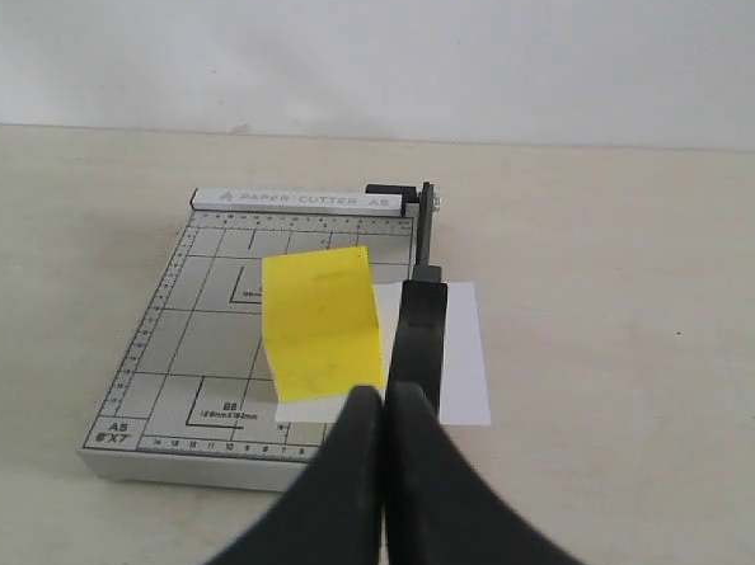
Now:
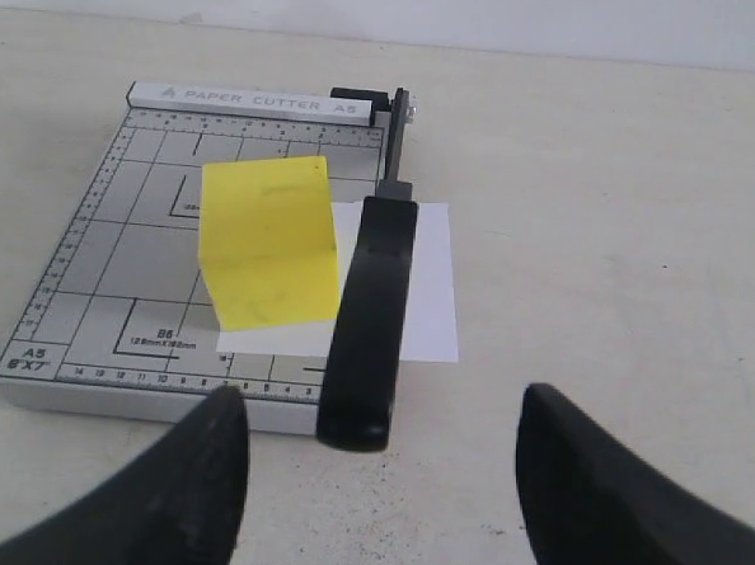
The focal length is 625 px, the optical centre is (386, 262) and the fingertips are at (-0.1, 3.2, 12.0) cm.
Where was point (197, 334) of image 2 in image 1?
[258, 406]
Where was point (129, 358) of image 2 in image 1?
[199, 429]
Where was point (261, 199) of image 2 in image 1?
[313, 285]
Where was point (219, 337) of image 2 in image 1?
[277, 408]
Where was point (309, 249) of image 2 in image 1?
[356, 326]
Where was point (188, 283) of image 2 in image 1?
[248, 361]
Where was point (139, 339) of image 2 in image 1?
[207, 412]
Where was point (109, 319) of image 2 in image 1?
[182, 395]
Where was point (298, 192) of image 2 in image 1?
[344, 277]
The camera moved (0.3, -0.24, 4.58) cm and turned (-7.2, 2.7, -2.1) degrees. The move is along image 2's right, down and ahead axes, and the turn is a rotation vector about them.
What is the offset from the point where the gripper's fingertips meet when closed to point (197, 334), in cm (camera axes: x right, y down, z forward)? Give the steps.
Match in image 1: (258, 406)
Lens distortion: small
Corrected for the turn = (258, 406) rotated by (7.2, -2.7, 2.1) degrees = (226, 321)
Shift in x = 226 - 197 = 29 px
Pixels from centre = 226 - 386 = -160 px
Depth = (focal length · move right - pixels from centre · move ahead) / shift = (625 · 0.3 - (-160) · 4.58) / 29 = (187.5 - (-732.8)) / 29 = 920.3 / 29 = 31.7 cm
Right of the camera = (x - centre x) · depth / focal length = (197 - 386) · 31.7 / 625 = -9.6 cm
Down from the camera = (y - centre y) · depth / focal length = (334 - 262) · 31.7 / 625 = 3.7 cm
Offset = (right, down, depth) - fingertips = (-9.6, 3.7, 31.7) - (-0.1, 3.2, 12.0) = (-9.5, 0.5, 19.7) cm
Would closing now pinch that exact spot? no
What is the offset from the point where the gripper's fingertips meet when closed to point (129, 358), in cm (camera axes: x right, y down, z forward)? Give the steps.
Match in image 1: (199, 429)
Lens distortion: small
Corrected for the turn = (199, 429) rotated by (7.2, -2.7, 2.1) degrees = (167, 342)
Shift in x = 167 - 129 = 38 px
Pixels from centre = 167 - 386 = -219 px
Depth = (focal length · move right - pixels from centre · move ahead) / shift = (625 · 0.3 - (-219) · 4.58) / 38 = (187.5 - (-1003.02)) / 38 = 1190.52 / 38 = 31.3 cm
Right of the camera = (x - centre x) · depth / focal length = (129 - 386) · 31.3 / 625 = -12.9 cm
Down from the camera = (y - centre y) · depth / focal length = (358 - 262) · 31.3 / 625 = 4.8 cm
Offset = (right, down, depth) - fingertips = (-12.9, 4.8, 31.3) - (-0.1, 3.2, 12.0) = (-12.8, 1.6, 19.3) cm
Would closing now pinch that exact spot? no
